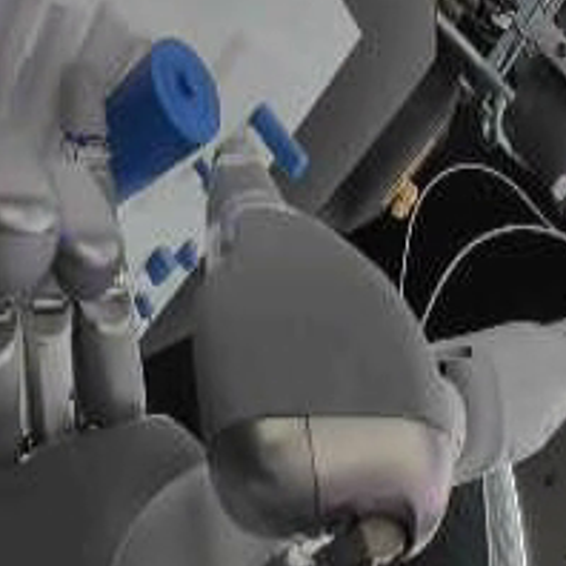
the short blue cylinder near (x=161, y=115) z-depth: 4.5 in
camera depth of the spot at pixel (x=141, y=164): 5.0 in
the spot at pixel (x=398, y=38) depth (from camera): 15.6 in
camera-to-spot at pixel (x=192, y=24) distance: 5.9 in
